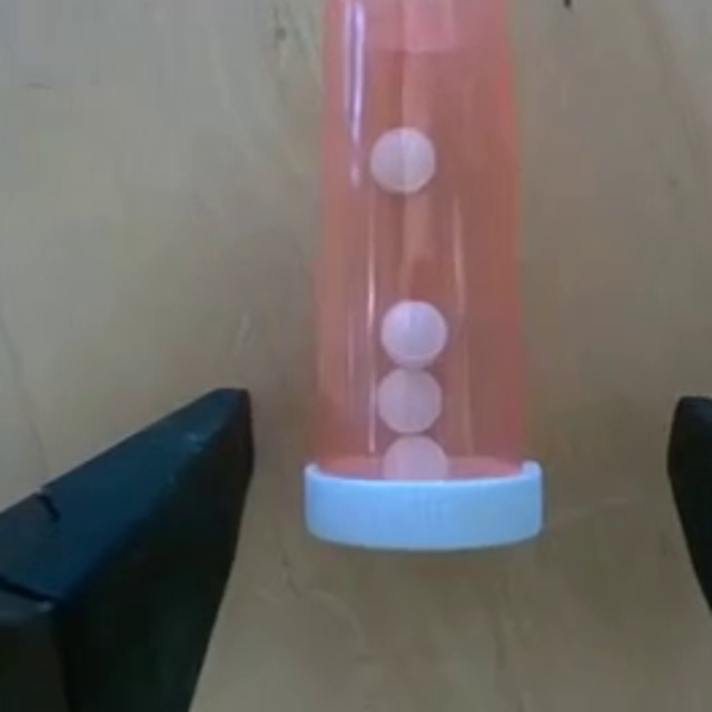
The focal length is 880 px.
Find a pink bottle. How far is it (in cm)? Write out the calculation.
Location: (403, 125)
Endpoints: (322, 257), (516, 257)
Span in pixels = 516 - 322 = 194 px
Physical span ≈ 2.4 cm
Depth = focal length * physical span / span in pixels = 880 * 2.4 / 194 = 10.9 cm
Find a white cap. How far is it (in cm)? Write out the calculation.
Location: (378, 513)
Endpoints: (306, 508), (540, 505)
Span in pixels = sqrt((540 - 306)^2 + (508 - 505)^2) = 234 px
Physical span ≈ 2.5 cm
Depth = focal length * physical span / span in pixels = 880 * 2.5 / 234 = 9.4 cm
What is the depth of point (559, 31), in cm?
11.2
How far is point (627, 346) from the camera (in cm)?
11.1
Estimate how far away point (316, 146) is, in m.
0.109
